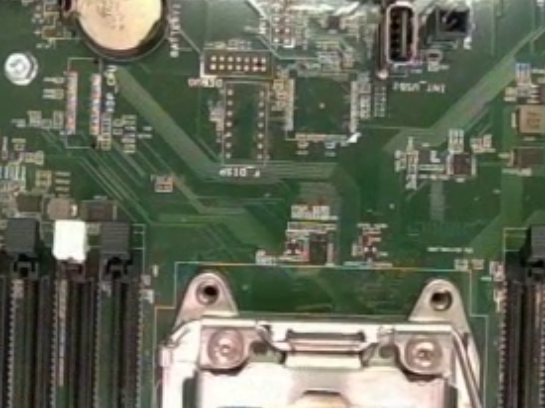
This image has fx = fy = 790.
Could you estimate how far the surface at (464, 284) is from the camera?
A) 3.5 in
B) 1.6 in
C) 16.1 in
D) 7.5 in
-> D
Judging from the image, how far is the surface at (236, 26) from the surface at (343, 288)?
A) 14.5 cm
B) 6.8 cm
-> B
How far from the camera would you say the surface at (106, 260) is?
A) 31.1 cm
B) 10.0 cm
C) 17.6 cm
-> C
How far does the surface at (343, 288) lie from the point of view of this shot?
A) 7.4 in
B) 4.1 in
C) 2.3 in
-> A
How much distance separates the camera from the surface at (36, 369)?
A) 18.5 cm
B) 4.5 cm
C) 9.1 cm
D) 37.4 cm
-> A
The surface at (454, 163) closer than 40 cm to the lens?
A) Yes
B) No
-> A
